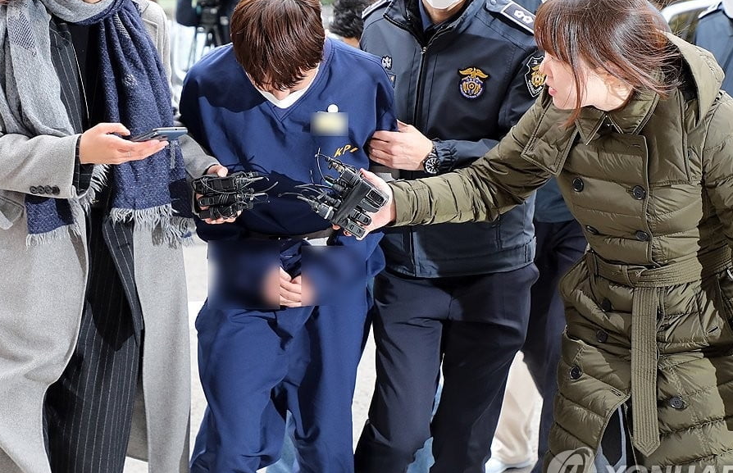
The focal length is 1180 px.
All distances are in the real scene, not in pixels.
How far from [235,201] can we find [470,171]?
706 millimetres

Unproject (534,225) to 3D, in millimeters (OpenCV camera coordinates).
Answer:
(586, -37, 4128)

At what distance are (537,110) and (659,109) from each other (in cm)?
39

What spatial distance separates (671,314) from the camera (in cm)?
285

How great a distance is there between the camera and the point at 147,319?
299 cm

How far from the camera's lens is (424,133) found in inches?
135

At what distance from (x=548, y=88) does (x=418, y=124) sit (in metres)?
0.64

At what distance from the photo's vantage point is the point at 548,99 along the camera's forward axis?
3.06 metres

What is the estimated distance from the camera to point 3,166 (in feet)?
8.90

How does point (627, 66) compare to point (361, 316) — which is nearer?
point (627, 66)

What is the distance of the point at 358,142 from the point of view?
310cm

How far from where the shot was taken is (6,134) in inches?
109

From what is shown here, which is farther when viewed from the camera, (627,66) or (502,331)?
(502,331)

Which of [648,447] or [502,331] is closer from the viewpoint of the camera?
[648,447]

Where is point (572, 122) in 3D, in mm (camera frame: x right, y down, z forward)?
(501, -277, 2868)

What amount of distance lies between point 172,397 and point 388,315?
0.68 metres

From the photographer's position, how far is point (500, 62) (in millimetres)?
3337

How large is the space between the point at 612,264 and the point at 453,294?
0.62 meters

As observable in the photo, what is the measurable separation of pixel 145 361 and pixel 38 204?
0.51m

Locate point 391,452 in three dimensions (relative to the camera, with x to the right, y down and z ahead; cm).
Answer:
(7, 61, 333)

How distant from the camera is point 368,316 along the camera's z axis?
336 centimetres
